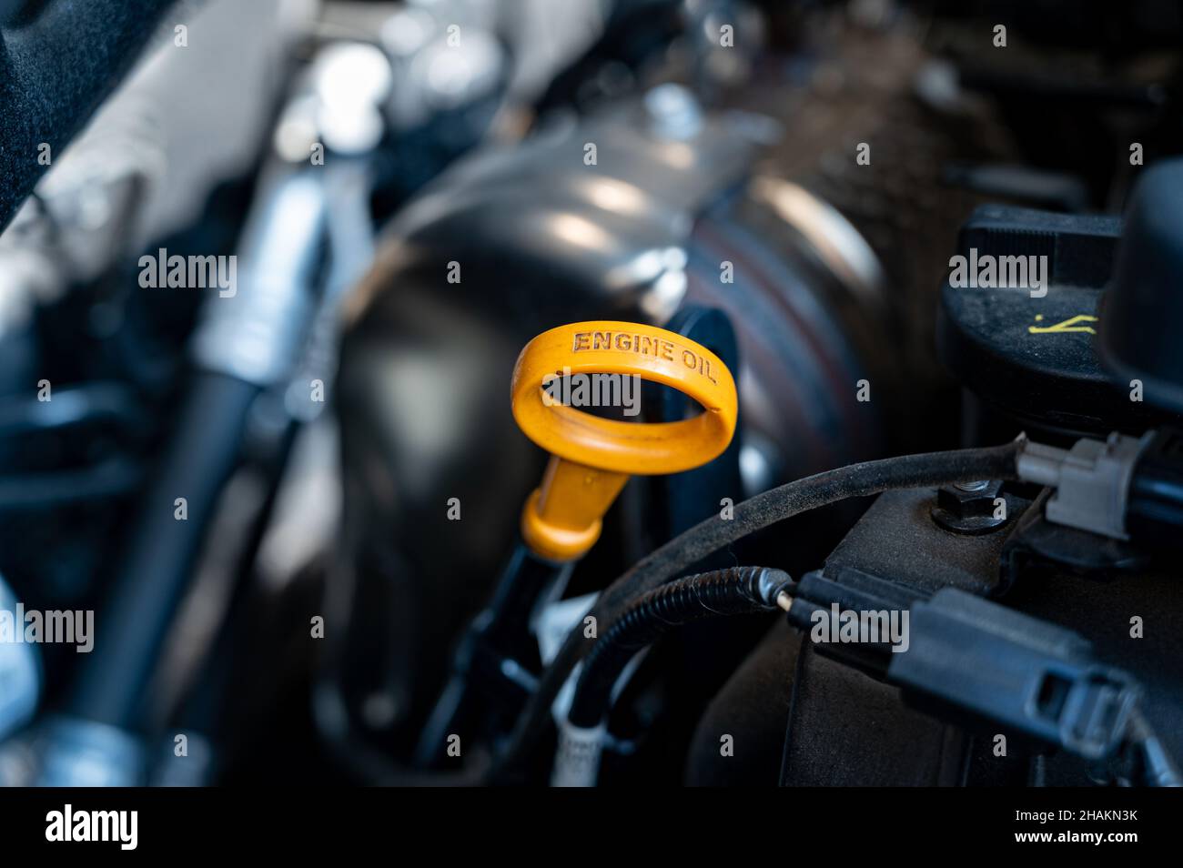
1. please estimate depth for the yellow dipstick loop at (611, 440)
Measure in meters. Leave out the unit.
0.337
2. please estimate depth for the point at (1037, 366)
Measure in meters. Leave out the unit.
0.332
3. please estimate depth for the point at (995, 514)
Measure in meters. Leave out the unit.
0.336
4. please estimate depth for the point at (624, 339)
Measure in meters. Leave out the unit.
0.314
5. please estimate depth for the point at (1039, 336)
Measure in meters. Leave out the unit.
0.344
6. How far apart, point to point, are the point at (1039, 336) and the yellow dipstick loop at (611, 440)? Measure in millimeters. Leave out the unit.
83
